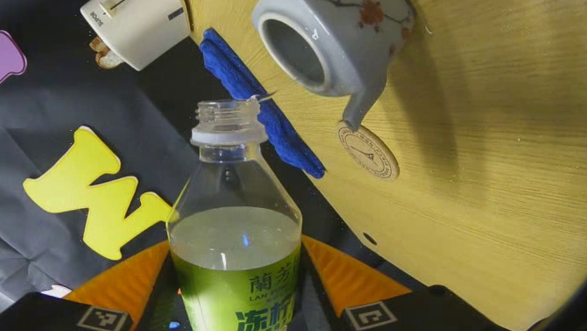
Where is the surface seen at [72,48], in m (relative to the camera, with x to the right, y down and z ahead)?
(-0.485, -0.286, 0.427)

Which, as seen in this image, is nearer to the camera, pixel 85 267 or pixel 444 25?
pixel 444 25

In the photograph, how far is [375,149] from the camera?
1.063 feet

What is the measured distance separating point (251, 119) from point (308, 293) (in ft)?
0.268

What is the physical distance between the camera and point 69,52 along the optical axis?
1.400 feet

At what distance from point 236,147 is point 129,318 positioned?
3.03 inches

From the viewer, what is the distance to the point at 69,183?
0.519 m

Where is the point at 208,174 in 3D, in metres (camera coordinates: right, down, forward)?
(-0.032, 0.004, 0.102)

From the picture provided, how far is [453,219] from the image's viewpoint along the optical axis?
28.8cm

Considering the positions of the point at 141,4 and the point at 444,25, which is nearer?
the point at 444,25

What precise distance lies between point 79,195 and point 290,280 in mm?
670

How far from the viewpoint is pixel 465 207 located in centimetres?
24.9

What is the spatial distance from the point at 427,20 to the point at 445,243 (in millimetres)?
347

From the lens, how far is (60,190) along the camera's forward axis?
0.516 m

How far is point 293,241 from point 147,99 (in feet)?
1.851

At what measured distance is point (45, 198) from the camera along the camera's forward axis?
506mm

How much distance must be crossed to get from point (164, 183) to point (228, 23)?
17.58 inches

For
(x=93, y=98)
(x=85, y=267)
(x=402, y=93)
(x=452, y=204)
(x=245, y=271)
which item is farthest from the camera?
(x=85, y=267)

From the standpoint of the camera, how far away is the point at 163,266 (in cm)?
10.4

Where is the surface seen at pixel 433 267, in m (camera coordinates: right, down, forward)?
(0.289, 0.236, 0.481)

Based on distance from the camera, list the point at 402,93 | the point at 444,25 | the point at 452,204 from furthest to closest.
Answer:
the point at 452,204 > the point at 402,93 > the point at 444,25

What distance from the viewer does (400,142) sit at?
26.4cm

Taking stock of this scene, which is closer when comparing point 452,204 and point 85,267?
point 452,204
